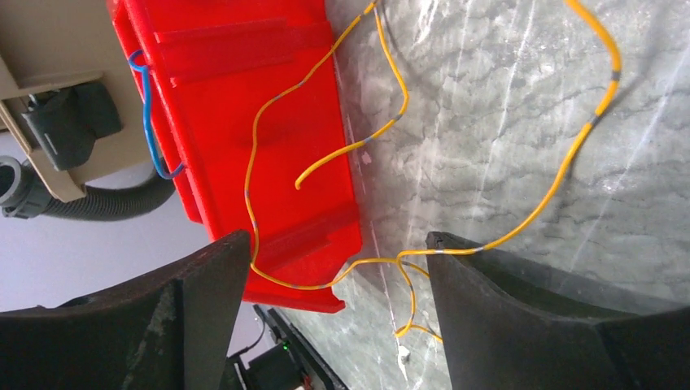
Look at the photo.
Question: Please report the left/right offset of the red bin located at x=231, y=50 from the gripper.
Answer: Left: 4 cm.

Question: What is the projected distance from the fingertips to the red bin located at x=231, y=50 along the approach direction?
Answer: 4 cm.

